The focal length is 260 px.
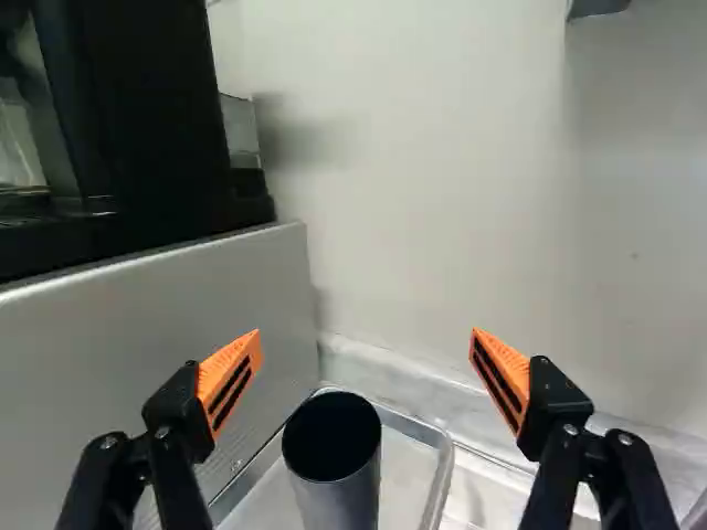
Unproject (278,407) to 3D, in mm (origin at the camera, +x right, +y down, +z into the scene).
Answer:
(-120, 190, 375)

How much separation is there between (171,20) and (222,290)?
0.249m

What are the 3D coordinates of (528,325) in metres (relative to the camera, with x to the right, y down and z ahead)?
(0.214, 0.066, 0.341)

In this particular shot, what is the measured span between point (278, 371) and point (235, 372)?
23.7 centimetres

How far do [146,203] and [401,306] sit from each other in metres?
0.337

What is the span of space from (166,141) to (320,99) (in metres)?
0.225

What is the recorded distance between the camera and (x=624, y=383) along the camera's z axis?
0.308 meters

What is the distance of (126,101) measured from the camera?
0.209 m

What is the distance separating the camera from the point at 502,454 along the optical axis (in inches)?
14.80

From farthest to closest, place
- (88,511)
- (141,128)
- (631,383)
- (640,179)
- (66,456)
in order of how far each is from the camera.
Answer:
(631,383), (640,179), (141,128), (66,456), (88,511)

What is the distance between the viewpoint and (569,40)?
24.2 cm

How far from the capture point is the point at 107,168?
206 mm

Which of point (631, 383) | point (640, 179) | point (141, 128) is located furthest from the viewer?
point (631, 383)

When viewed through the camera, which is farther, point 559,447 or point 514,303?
point 514,303

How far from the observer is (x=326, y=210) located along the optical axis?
0.433 metres

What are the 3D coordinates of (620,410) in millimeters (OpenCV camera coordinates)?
(320, 169, 319)

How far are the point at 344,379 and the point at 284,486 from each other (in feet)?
0.591

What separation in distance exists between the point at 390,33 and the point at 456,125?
0.448 feet

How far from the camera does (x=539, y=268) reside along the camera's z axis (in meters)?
0.315

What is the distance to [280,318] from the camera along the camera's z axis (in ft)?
1.159

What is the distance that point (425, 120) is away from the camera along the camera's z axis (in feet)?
1.062

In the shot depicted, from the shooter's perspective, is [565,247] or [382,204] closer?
[565,247]

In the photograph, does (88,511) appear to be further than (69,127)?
No
